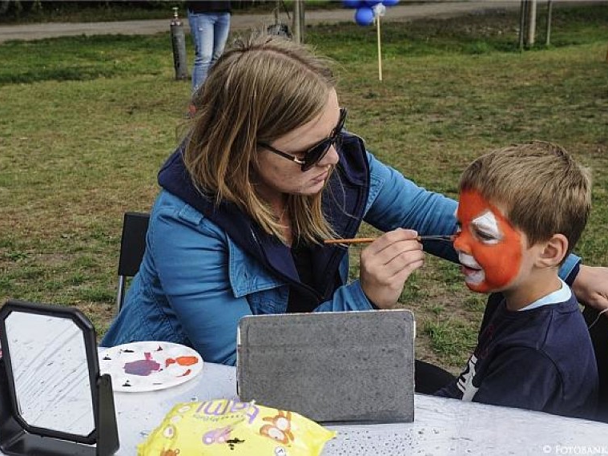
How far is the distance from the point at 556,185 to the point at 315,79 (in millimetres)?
565

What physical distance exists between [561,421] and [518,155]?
63cm

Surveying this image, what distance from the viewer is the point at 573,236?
5.78ft

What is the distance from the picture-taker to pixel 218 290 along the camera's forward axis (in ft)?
5.66

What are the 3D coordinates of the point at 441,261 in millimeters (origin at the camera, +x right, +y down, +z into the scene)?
(733, 179, 4289)

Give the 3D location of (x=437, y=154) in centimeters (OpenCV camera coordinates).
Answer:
(105, -58, 630)

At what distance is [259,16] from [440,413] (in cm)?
1883

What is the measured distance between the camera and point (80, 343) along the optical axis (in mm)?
1225

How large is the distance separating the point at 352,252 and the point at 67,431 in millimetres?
3246

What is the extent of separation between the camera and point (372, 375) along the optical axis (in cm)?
133

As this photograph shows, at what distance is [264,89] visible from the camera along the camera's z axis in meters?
1.73

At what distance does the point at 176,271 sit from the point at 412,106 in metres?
6.78

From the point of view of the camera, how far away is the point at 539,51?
12143 mm

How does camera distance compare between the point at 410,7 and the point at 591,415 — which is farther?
the point at 410,7

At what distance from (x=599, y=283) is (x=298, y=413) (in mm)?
858

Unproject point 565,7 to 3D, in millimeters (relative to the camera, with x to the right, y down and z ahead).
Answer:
(5982, -5031, 18352)

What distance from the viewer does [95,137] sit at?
7499 mm

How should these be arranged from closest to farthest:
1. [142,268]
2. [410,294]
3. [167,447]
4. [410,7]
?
[167,447] < [142,268] < [410,294] < [410,7]

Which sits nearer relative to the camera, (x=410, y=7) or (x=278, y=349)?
(x=278, y=349)

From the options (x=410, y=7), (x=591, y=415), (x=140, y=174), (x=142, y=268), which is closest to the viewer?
(x=591, y=415)

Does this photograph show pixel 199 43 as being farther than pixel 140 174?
Yes

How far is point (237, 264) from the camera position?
174 cm

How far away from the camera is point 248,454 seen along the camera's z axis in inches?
43.2
